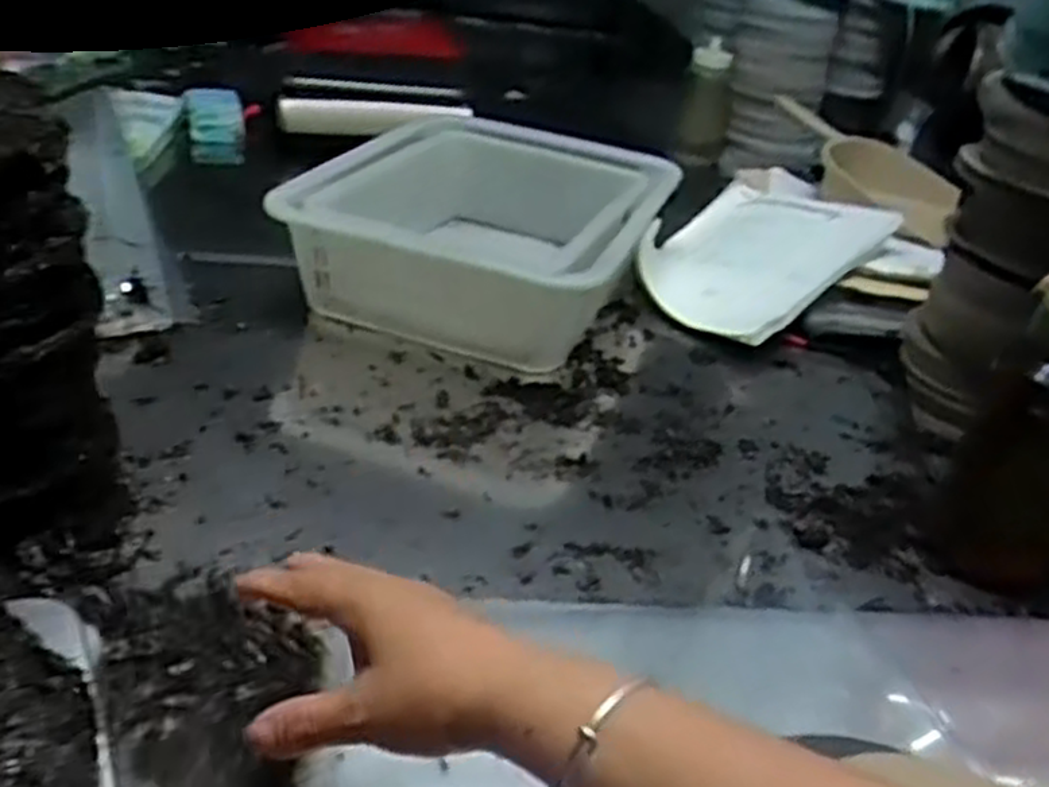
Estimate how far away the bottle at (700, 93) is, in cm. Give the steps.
Edges: (720, 36), (692, 165)
True size ≈ 21.5 cm
Size in pixels = √((720 - 692)² + (165 - 36)²) = 132 px
Focal length ≈ 970 px
Distance from the camera = focal length · true size / size in pixels = 970 · 21.5 / 132 = 158.0 cm
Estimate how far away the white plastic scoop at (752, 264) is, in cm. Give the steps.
Edges: (636, 271), (901, 217)
True size ≈ 32.5 cm
Size in pixels = √((901 - 636)² + (271 - 217)²) = 270 px
Distance from the camera = focal length · true size / size in pixels = 970 · 32.5 / 270 = 116.8 cm
